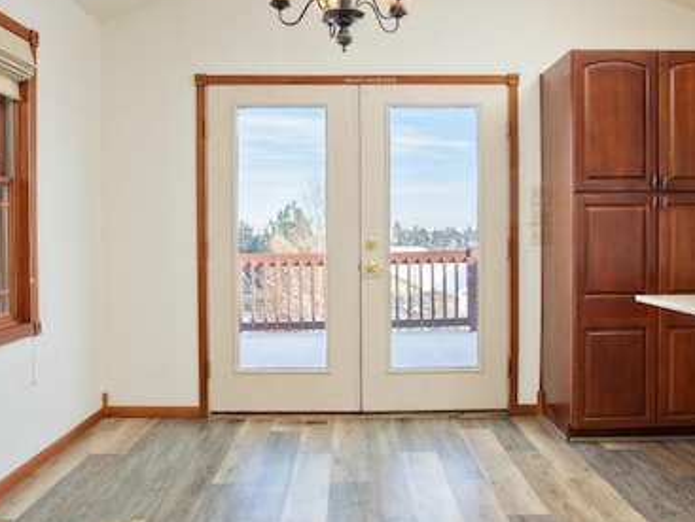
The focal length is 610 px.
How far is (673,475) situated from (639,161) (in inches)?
64.6

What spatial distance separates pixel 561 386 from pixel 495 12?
2.37m

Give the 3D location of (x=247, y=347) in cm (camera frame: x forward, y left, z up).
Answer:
(400, 65, -56)

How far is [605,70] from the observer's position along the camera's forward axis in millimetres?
3362

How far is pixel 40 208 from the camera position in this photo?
10.5 feet

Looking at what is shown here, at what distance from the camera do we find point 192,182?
390 cm

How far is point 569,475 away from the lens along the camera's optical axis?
306cm

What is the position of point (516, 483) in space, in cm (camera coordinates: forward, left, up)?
(298, -80, -106)

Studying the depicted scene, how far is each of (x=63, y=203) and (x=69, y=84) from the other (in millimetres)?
701

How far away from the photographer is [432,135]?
3.92 metres

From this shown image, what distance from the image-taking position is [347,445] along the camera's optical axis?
137 inches

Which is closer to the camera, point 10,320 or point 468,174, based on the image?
point 10,320

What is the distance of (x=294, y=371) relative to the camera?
3.99 metres

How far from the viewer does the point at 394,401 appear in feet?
13.1

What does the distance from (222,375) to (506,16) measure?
2.95 meters

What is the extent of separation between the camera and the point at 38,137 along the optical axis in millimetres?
3186

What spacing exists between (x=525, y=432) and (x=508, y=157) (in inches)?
66.5

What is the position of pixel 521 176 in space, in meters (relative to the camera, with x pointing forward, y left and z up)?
(3.90, -1.11, 0.54)

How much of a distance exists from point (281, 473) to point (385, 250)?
4.99 ft

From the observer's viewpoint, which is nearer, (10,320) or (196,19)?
(10,320)
